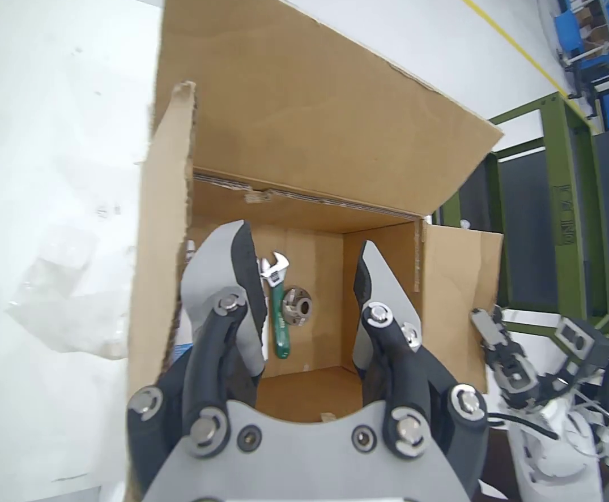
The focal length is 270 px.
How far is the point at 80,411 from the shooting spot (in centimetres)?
28.6

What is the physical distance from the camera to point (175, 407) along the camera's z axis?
0.072 m

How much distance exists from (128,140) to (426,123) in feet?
1.096

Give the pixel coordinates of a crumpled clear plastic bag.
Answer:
[67, 297]

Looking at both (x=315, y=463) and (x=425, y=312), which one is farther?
(x=425, y=312)

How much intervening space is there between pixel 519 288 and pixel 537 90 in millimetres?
3121

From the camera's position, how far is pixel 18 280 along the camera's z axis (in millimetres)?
265

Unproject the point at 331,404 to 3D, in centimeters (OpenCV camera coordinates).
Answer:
(3.2, 18.4, 32.0)

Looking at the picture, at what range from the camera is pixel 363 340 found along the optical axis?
90 millimetres

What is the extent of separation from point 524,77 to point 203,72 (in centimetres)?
378.3

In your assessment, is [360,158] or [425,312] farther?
[425,312]

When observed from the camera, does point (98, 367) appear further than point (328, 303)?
No

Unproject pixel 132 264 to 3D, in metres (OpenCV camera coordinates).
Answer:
(-0.204, 0.015, 0.319)

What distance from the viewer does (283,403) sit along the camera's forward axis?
318 millimetres

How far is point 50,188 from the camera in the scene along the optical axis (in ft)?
0.923

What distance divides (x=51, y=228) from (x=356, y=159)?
1.073 feet

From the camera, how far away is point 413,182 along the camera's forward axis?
28.3 cm

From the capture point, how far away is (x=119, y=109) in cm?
31.7
